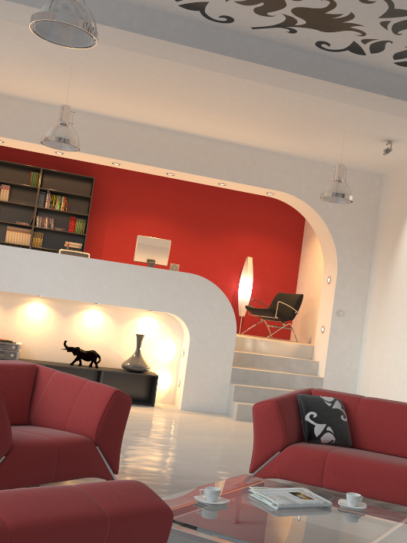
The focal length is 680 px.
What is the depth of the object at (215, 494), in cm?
334.5
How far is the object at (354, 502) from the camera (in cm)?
361.4
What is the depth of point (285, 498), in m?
3.56
